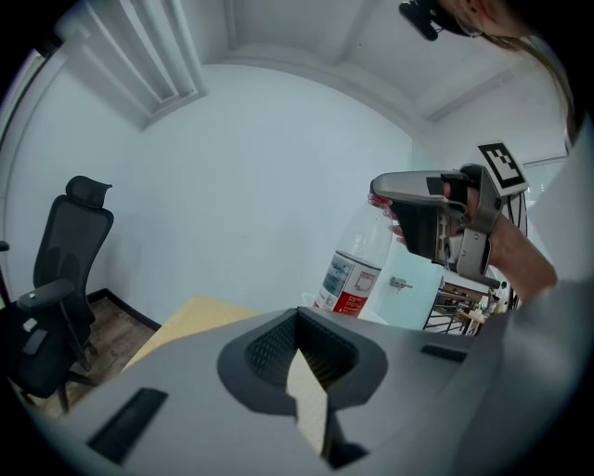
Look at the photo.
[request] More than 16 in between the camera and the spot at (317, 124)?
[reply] Yes.
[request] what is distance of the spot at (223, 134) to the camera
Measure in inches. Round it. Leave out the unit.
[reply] 30
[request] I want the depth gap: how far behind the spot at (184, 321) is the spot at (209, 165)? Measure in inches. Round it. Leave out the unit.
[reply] 18
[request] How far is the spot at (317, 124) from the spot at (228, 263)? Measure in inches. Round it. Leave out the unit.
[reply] 46
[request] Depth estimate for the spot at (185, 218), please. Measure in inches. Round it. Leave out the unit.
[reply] 30
